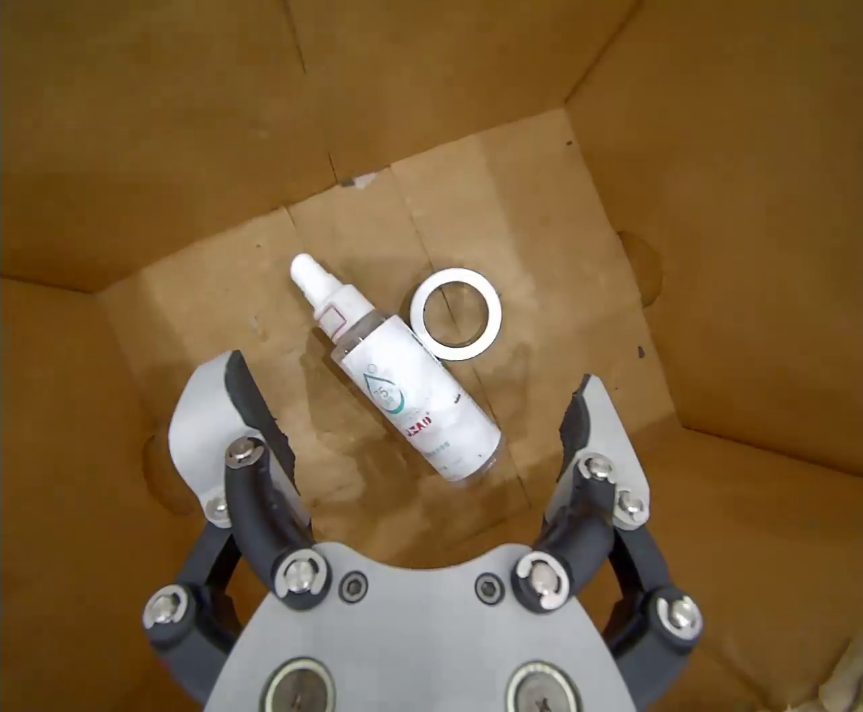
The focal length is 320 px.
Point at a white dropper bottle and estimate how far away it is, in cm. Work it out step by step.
Position in the image: (406, 383)
Edge pixels: (293, 259), (486, 468)
Apparent size = √((486 − 293)² + (468 − 259)²) = 284 px
True size ≈ 14.1 cm
Distance = focal length × true size / apparent size = 320 × 14.1 / 284 = 15.9 cm
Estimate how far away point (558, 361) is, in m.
0.193
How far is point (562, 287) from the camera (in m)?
0.192
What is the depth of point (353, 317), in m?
0.151
